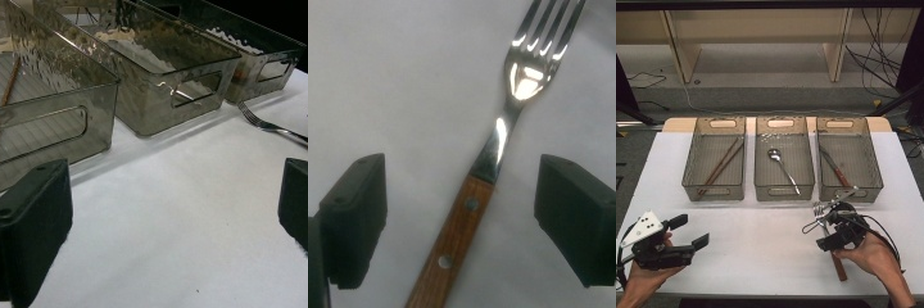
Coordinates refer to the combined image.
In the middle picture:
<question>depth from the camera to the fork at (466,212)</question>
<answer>4.7 in</answer>
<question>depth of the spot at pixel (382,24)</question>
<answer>5.5 in</answer>
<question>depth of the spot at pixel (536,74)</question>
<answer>5.3 in</answer>
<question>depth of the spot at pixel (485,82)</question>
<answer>5.4 in</answer>
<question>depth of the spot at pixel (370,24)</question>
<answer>5.5 in</answer>
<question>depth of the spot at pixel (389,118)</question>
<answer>5.3 in</answer>
